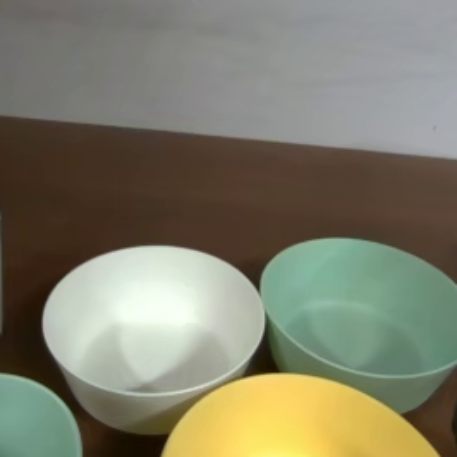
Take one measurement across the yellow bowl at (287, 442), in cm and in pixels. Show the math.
Physical size ≈ 11.0 cm
Opposite edges: (167, 442), (426, 442)
Apparent size = 426 − 167 = 259 px
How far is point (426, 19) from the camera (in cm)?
54.0
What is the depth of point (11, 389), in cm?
20.9
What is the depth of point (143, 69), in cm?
61.2
